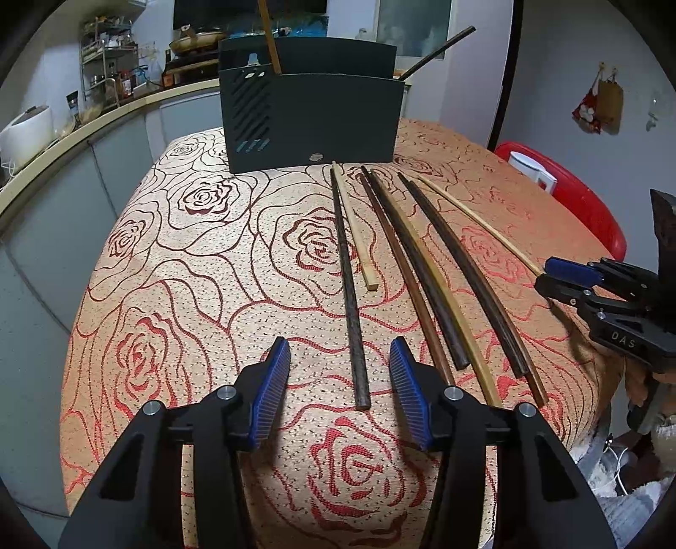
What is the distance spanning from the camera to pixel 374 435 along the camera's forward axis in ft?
0.336

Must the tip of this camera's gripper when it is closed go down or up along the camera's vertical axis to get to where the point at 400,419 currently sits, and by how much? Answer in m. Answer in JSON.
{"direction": "down", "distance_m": 0.031}

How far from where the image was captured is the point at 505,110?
1.543 metres

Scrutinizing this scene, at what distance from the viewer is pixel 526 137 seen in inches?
58.52

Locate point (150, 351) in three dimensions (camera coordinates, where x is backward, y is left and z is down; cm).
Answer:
(-11.8, 10.8, 4.1)

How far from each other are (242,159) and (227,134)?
1.42 inches

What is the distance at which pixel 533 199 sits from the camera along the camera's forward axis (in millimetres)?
308

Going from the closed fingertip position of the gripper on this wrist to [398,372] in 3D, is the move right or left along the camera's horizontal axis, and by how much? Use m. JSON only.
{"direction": "right", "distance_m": 0.026}

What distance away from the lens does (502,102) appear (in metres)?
1.503

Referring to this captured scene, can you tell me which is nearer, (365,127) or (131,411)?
(131,411)

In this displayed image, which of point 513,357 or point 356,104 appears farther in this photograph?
point 356,104

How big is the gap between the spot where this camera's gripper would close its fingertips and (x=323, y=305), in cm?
3.0

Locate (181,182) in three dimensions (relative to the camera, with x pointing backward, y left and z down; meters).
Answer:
(-0.262, 0.191, -0.121)

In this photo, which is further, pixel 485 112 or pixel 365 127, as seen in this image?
pixel 485 112

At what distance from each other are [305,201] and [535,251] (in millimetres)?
240

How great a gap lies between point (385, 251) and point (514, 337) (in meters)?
0.110

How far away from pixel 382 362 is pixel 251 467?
83mm

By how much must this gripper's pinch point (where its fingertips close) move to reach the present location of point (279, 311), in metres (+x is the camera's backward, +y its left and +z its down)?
(-0.017, 0.033, -0.017)

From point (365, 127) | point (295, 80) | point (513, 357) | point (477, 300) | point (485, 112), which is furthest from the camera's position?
point (485, 112)

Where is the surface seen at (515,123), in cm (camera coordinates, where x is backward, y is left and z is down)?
(-153.1, -151.9, -134.3)

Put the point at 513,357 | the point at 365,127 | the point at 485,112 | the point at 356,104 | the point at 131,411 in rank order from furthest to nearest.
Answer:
the point at 485,112
the point at 365,127
the point at 356,104
the point at 513,357
the point at 131,411

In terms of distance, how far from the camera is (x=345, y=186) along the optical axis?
0.837ft

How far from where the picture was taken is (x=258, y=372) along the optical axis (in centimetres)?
8.7

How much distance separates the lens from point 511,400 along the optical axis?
0.111 m

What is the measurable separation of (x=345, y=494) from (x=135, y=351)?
0.450 feet

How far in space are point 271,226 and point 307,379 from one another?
0.129 m

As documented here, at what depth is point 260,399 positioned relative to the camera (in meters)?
0.073
